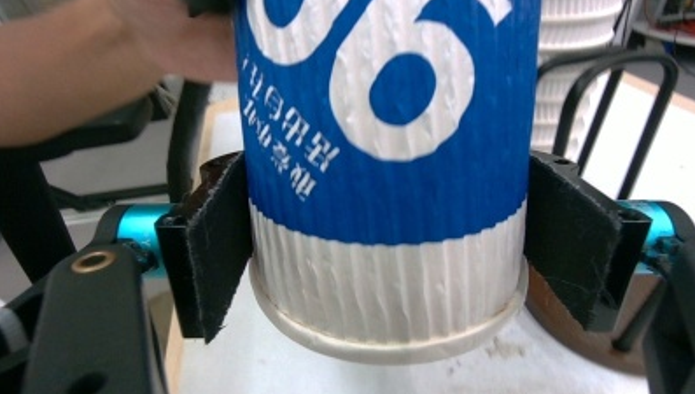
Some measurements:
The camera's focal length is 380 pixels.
Question: Compute the norm of the vector from the spot at (329, 375) to the cup @ (386, 118).
1. 0.175 m
2. 0.114 m
Answer: 1

Question: does the spot at (456, 347) exceed 0.18 m in distance from the camera
1. No
2. Yes
Answer: 1

Question: Compute the depth of the cup @ (386, 118) in camera coordinates.
1. 0.070 m
2. 0.132 m
3. 0.037 m
4. 0.019 m
Answer: 1

Question: Depth reading at the spot at (618, 377)?
1. 0.191 m
2. 0.099 m
3. 0.027 m
4. 0.052 m
Answer: 1

Question: Give me the depth of the spot at (256, 167).
1. 0.084 m
2. 0.144 m
Answer: 1

Question: What's the distance from my viewpoint to the spot at (359, 323)?
1. 0.047 m
2. 0.081 m
Answer: 2

